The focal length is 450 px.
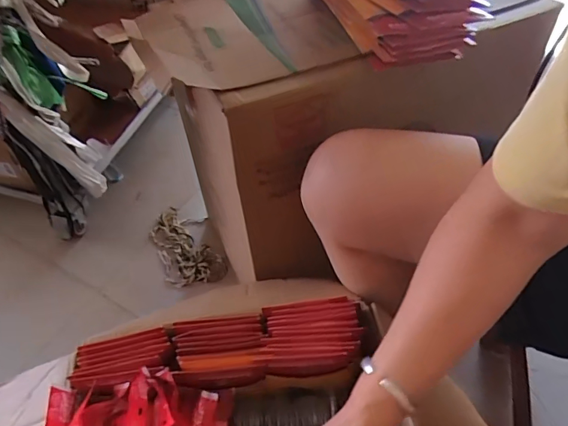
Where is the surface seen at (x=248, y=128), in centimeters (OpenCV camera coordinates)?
(-4.2, -10.0, 52.9)

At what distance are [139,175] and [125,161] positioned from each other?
5.6cm

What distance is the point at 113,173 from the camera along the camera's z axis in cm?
115.0

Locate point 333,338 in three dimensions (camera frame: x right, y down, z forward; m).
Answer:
(0.057, 0.145, 0.520)

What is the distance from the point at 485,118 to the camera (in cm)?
65.0

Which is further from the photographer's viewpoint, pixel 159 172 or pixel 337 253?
pixel 159 172

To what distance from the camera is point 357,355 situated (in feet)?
1.694

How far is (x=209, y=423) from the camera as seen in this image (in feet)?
1.573

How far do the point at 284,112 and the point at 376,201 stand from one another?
15.8cm

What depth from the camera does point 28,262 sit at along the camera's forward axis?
1.022 meters

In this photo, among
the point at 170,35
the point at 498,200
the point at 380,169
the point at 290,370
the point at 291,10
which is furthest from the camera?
the point at 291,10

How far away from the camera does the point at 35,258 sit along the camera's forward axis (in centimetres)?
101.1

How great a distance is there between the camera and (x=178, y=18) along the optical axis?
2.132ft

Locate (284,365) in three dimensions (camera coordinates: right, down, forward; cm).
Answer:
(0.1, 17.6, 51.4)

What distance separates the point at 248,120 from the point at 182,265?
525mm

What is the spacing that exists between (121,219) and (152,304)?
1.249 ft

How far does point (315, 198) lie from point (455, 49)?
0.789ft

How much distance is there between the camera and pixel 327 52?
1.862 ft

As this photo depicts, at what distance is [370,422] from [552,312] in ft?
0.888

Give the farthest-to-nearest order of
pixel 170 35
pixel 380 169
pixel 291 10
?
pixel 291 10 > pixel 170 35 > pixel 380 169

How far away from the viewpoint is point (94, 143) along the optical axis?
1031mm

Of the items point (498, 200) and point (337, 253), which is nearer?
point (498, 200)

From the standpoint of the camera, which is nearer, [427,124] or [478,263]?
[478,263]
